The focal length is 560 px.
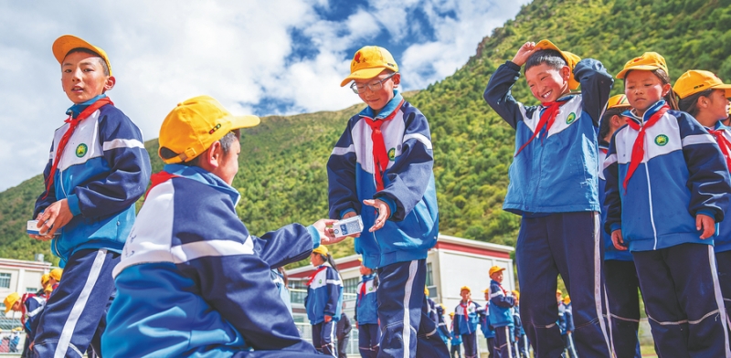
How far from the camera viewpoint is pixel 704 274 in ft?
11.6

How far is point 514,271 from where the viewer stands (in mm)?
42219

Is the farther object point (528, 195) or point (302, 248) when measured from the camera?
point (528, 195)

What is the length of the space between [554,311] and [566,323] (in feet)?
44.8

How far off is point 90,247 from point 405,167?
77.7 inches

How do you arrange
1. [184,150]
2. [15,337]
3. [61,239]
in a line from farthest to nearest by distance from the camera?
1. [15,337]
2. [61,239]
3. [184,150]

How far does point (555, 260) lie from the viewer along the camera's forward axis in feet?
11.8

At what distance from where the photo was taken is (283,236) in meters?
2.47

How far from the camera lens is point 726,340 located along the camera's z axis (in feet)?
11.3

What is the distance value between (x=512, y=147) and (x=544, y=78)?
55.7m

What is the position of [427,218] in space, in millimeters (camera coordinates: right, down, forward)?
(390, 251, 3561)

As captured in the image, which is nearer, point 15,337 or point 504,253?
point 15,337

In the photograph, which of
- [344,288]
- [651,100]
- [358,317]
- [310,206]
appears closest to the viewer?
[651,100]

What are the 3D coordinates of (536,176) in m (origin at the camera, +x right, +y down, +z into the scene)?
(1.14, -0.02, 3.75)

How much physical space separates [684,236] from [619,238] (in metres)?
0.58

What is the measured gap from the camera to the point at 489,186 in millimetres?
54625

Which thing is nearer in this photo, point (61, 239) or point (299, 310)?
point (61, 239)

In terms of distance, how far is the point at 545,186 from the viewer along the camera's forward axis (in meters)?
3.61

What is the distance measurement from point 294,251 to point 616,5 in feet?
252

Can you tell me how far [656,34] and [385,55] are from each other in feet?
203

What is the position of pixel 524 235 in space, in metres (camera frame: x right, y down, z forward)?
(1.06, 0.37, 3.76)

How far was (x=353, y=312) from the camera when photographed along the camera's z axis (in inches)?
1217

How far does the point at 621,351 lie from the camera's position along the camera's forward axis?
4168 mm
